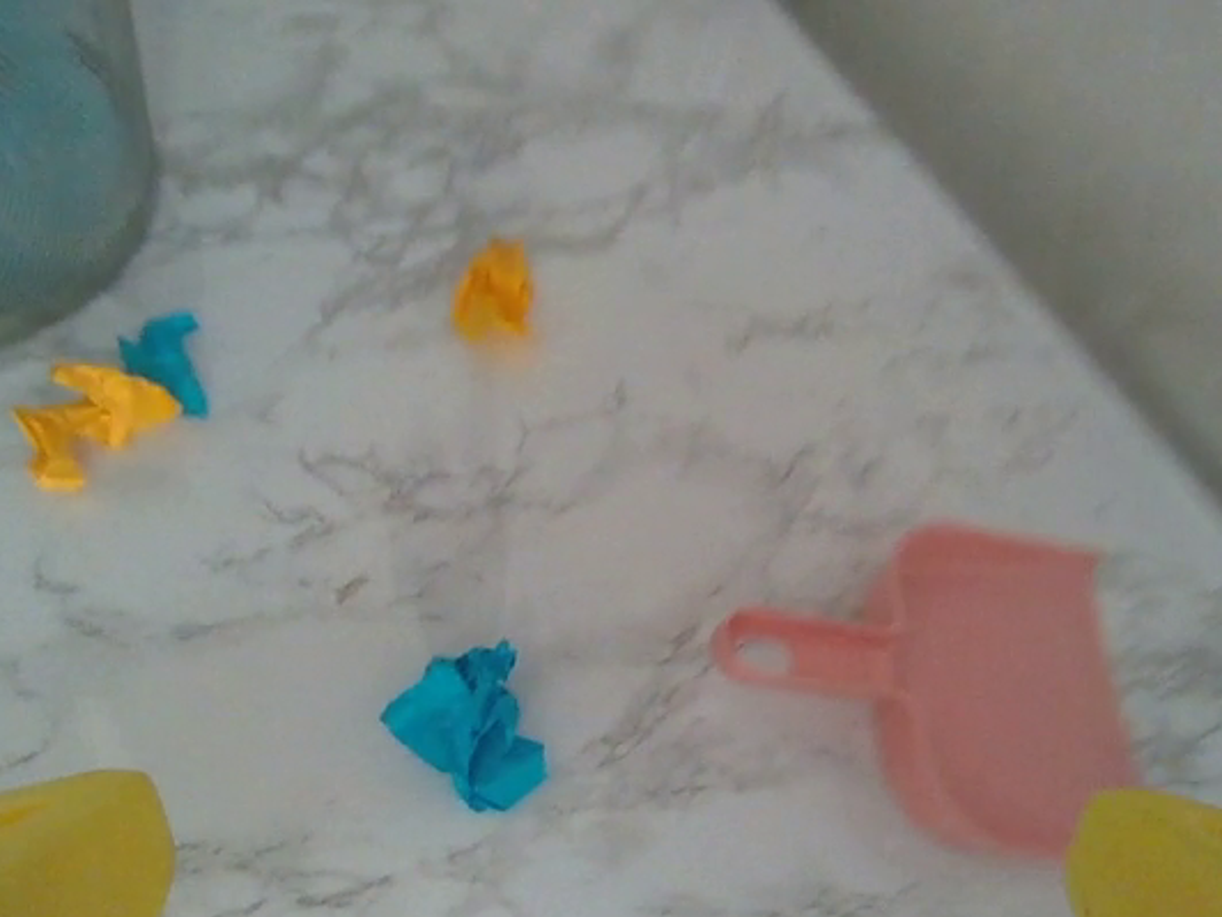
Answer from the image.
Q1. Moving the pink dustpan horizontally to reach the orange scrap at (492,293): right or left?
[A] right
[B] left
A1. B

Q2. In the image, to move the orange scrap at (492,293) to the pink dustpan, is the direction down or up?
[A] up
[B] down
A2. B

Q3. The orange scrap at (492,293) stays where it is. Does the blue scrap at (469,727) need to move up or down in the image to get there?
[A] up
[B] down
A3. A

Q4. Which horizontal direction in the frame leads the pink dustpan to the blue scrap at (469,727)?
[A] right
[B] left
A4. B

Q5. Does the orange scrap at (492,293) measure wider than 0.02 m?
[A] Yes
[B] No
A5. A

